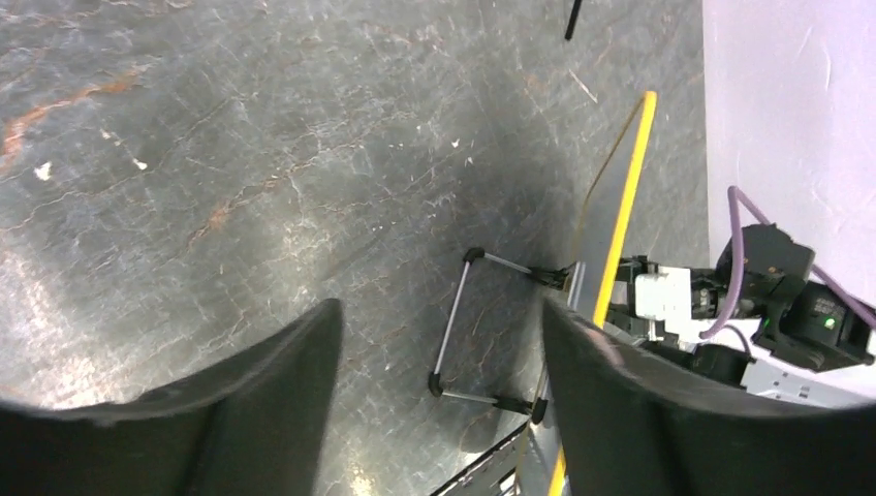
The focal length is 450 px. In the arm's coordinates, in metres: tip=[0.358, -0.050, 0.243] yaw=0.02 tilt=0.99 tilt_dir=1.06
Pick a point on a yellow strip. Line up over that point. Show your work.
Yellow strip: pixel (603, 297)
Going straight down, the gripper lands at: (252, 256)
Gap right in the image ~ 0.161 m
Gap up in the image ~ -0.023 m
Image right, in the arm's axes = (cos(yaw), sin(yaw)) = (cos(0.02), sin(0.02)) = (1.000, 0.020)
Image up, in the arm's axes = (-sin(yaw), cos(yaw)) = (-0.020, 1.000)
Move = gap right * image right + gap up * image up = 0.161 * (1.000, 0.020) + (-0.023) * (-0.020, 1.000) = (0.161, -0.020) m
Goal = tip + move = (0.358, -0.050) + (0.161, -0.020) = (0.519, -0.070) m
Length of the move = sqrt(0.161**2 + (-0.020)**2) = 0.162 m
Already lined up (within 0.02 m)? 0.162 >= 0.02, so no
